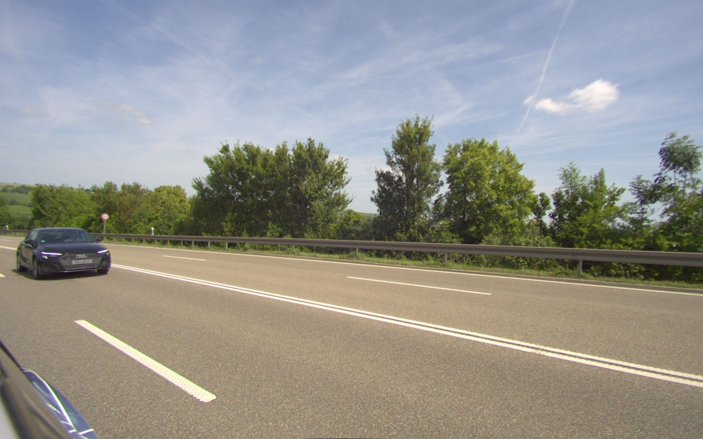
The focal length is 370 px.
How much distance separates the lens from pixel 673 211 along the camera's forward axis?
10.7 metres

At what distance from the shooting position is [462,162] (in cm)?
1730

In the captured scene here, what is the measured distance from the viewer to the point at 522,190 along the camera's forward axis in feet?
52.8

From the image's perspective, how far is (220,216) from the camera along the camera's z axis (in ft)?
86.1

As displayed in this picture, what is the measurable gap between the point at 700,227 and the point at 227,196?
24809 millimetres

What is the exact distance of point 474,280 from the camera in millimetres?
10027

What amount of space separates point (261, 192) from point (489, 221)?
1503 cm

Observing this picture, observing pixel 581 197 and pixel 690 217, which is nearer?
pixel 690 217

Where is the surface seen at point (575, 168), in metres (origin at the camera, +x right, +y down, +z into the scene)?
(8.19, -1.73, 13.07)

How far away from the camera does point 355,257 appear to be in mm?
15145

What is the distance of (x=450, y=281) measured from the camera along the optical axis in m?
9.79

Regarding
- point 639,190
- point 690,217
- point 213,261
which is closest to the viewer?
point 690,217

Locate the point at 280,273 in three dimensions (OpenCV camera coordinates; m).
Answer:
(-2.10, 1.70, 11.63)

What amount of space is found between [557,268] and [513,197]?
5.37 metres

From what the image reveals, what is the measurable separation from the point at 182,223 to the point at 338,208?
14089mm

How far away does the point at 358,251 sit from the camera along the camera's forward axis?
15.4 meters

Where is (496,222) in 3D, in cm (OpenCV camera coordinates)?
(691, 18, 1677)

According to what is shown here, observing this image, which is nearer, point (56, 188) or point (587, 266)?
point (587, 266)

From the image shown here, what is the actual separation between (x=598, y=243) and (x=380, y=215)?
29.5 ft

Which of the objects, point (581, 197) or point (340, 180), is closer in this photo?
point (581, 197)

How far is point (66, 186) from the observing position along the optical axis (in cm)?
5192

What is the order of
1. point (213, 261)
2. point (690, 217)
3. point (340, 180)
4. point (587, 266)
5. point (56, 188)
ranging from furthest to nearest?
point (56, 188) > point (340, 180) > point (213, 261) > point (587, 266) > point (690, 217)

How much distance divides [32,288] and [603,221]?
16402 mm
